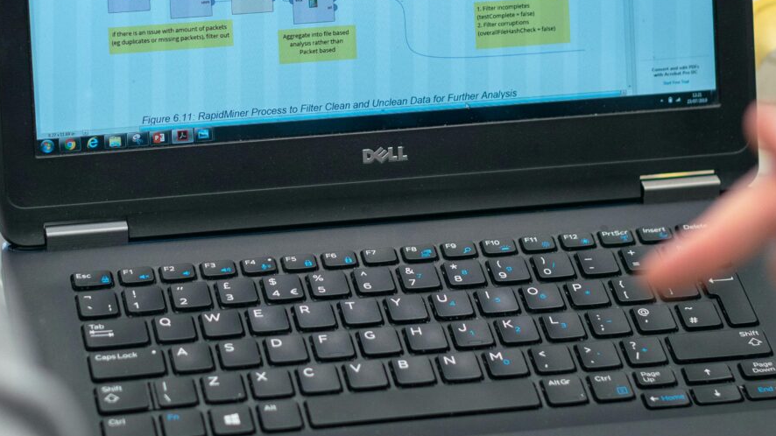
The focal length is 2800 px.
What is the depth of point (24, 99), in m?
1.105
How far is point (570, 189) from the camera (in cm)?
114.6
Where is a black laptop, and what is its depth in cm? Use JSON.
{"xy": [403, 169], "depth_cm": 113.6}
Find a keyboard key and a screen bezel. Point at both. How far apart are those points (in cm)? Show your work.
Keyboard key: at (421, 404), depth: about 105.8 cm
Screen bezel: at (439, 146), depth: about 113.9 cm
Gap across the image: about 9.3 cm
Depth gap = 113.9 - 105.8 = 8.1 cm
Distance = sqrt(gap across the image^2 + depth gap^2) = sqrt(9.3^2 + 8.1^2) = 12.3 cm
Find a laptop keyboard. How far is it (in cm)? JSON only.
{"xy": [407, 339], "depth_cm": 108.3}
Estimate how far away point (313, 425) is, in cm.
104.7
